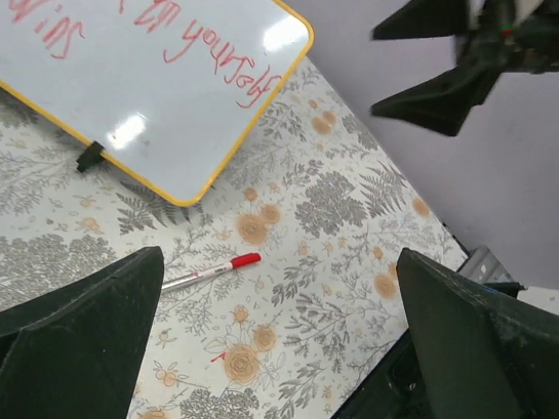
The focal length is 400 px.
(1) How far into the scene is the rectangular whiteboard at pixel (140,74), counting from the camera? Roughly is fine.
Solution: 46 centimeters
(2) The point at (40,34) is how far from the camera? Roughly is fine.
Solution: 44 centimeters
(3) Compute the depth of the red cap at pixel (246,260) in camera coordinates. Roughly is fine.
Solution: 49 centimeters
(4) What's the z-distance of the point at (223,163) from the camera? Roughly is fine.
Solution: 47 centimeters
(5) I want to know how far the point at (392,132) is from the camera. Roughly is fine.
Solution: 82 centimeters
(6) What depth does the camera see the point at (521,335) at? Roughly is fine.
Solution: 7 centimeters
